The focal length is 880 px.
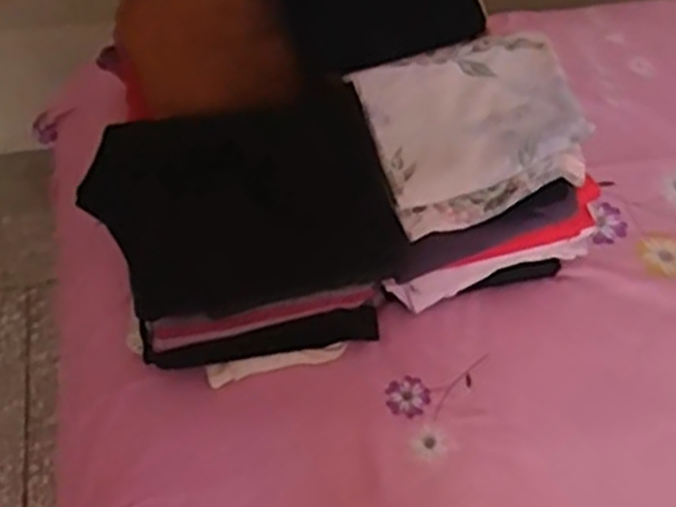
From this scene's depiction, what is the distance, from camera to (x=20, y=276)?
154.0 cm

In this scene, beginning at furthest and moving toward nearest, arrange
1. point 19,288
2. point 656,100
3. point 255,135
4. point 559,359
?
point 19,288 → point 656,100 → point 559,359 → point 255,135

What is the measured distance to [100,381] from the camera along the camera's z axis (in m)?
0.922

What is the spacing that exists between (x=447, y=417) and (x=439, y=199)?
0.224 metres

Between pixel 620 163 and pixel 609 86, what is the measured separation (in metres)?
0.131

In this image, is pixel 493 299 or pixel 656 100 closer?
pixel 493 299

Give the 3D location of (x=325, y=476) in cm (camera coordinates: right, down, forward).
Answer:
(-1.1, 20.9, 83.0)

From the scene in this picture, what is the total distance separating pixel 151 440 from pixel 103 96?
17.07 inches

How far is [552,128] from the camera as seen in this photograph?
32.50 inches

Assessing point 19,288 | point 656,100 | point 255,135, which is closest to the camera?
point 255,135

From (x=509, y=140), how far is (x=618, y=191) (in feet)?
0.878

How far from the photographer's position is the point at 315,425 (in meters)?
0.857

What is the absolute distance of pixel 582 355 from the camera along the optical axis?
0.924 metres

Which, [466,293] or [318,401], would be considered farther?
[466,293]

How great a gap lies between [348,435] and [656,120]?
1.908ft

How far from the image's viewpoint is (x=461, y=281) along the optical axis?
0.934 meters

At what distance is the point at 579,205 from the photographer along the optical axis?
2.880ft

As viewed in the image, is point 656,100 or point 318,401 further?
point 656,100

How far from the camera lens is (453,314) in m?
0.952

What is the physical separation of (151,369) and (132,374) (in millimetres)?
21

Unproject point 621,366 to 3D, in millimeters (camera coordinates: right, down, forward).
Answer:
(301, 121, 915)

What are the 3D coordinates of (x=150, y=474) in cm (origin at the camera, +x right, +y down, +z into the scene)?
(-17.3, 20.5, 84.0)

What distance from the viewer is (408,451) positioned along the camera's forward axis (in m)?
0.862
